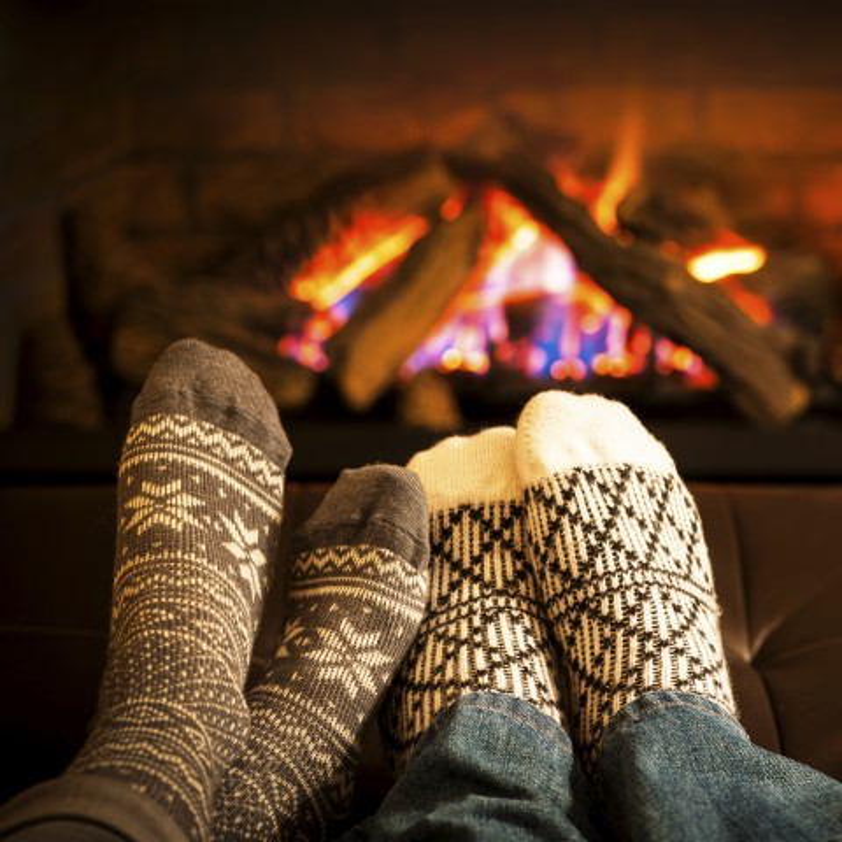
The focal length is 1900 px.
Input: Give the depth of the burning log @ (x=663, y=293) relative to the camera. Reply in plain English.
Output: From the lens, the burning log @ (x=663, y=293) is about 1.621 metres away.
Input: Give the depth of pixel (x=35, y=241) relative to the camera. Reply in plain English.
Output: From the lens, pixel (x=35, y=241) is about 1.844 metres away.
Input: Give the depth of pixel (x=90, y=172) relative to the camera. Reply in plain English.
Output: From the lens, pixel (x=90, y=172) is about 1.849 metres away.
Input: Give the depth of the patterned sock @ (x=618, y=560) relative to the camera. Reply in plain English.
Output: From the lens, the patterned sock @ (x=618, y=560) is about 1.243 metres away.
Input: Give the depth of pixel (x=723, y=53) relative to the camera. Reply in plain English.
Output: From the lens, pixel (x=723, y=53) is about 1.841 metres away.
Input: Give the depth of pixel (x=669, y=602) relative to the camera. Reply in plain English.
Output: From the lens, pixel (x=669, y=602) is about 1.212 metres away.
